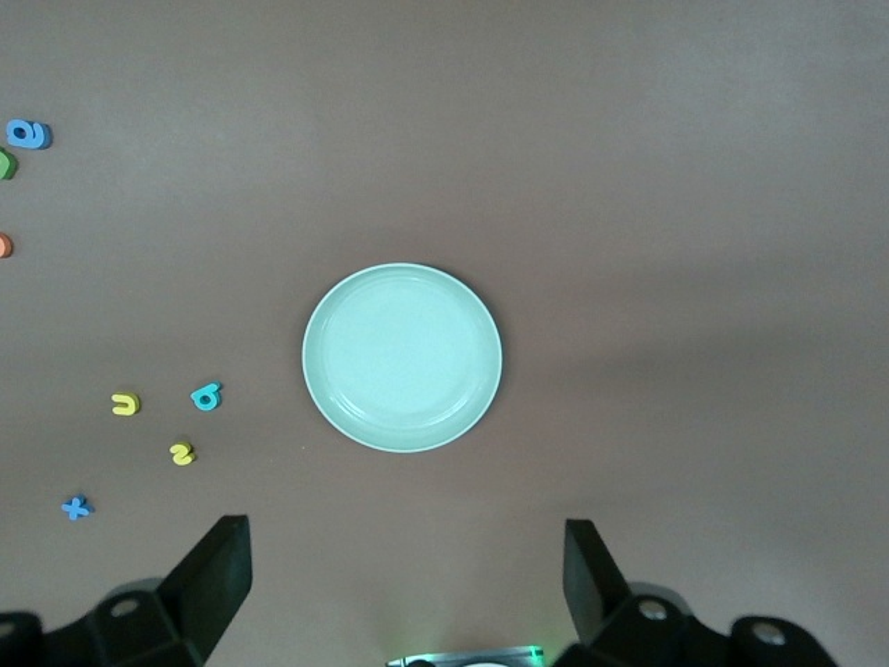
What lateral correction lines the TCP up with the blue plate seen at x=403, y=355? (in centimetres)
Probably 3.1 centimeters left.
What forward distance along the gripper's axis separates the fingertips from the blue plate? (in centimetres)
Close to 39.5 centimeters.
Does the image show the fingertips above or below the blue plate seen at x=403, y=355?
The fingertips appear below the blue plate seen at x=403, y=355 in the image.
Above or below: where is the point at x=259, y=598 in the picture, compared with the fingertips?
The point at x=259, y=598 appears below the fingertips in the picture.
